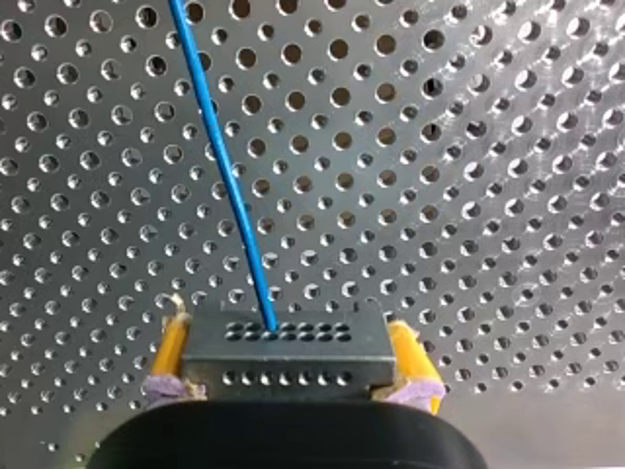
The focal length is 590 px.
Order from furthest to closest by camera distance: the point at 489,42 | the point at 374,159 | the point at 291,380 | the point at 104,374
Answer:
the point at 104,374 → the point at 374,159 → the point at 489,42 → the point at 291,380

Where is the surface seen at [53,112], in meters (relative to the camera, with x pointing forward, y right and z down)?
(0.267, -0.119, -0.056)

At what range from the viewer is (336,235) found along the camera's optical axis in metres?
0.29

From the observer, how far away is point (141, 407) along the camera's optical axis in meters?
0.34

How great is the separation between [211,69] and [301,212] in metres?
0.08

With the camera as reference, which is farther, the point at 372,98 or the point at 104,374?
the point at 104,374

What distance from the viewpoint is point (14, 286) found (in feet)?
1.00

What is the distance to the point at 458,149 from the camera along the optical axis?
0.28m

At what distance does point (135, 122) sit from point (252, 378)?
0.18m

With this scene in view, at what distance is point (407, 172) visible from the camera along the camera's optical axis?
28.2cm

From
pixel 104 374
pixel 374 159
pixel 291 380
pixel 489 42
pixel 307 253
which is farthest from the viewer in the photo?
pixel 104 374

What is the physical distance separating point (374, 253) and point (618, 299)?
0.425ft

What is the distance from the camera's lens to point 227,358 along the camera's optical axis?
120 millimetres

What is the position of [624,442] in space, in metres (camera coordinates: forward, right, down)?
(0.356, 0.184, 0.123)

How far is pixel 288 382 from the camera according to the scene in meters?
0.12

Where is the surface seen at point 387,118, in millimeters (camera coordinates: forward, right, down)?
(271, 34, -53)

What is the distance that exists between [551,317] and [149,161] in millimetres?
222

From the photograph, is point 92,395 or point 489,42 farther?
point 92,395

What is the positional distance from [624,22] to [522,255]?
0.11m

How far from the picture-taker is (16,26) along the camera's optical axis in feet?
0.83

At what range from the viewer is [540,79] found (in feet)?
0.87

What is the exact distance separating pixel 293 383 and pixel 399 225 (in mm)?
180

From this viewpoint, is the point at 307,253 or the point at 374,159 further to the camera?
the point at 307,253
